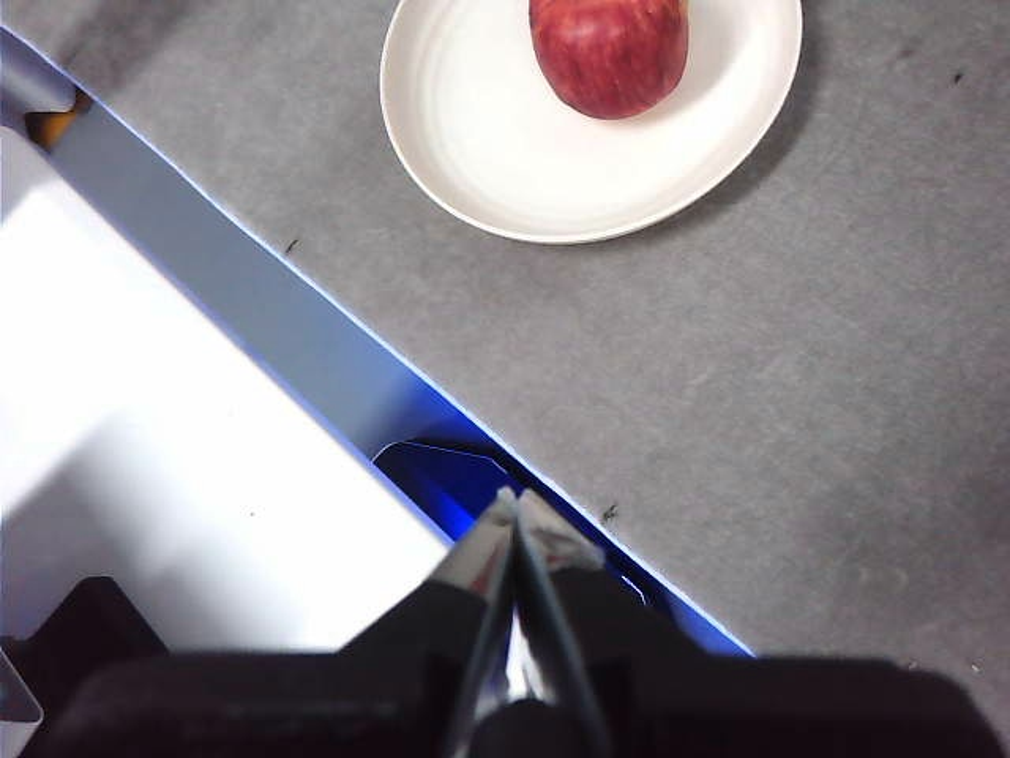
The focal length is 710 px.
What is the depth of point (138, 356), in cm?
39.1
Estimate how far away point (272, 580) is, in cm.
34.3
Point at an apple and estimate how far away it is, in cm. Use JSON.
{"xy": [608, 52], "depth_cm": 29.6}
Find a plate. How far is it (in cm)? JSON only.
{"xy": [505, 142], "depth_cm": 36.4}
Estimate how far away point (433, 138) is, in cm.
36.8
